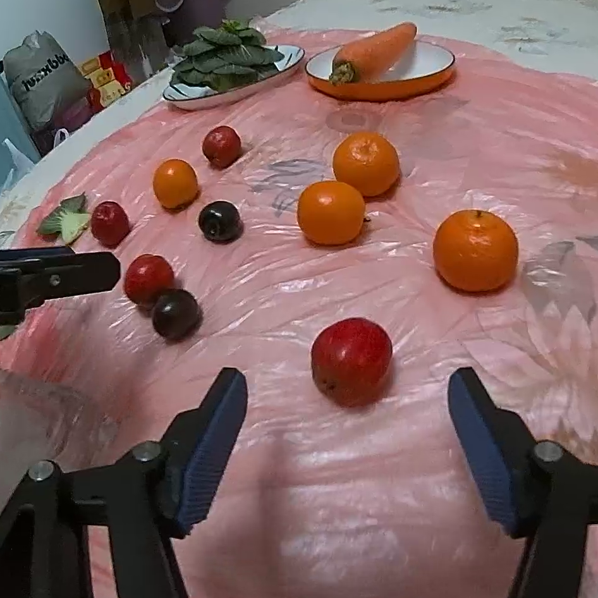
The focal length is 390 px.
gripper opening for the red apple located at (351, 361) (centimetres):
3.3
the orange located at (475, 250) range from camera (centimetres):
18.0
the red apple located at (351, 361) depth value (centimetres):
14.7
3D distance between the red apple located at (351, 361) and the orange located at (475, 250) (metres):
0.082
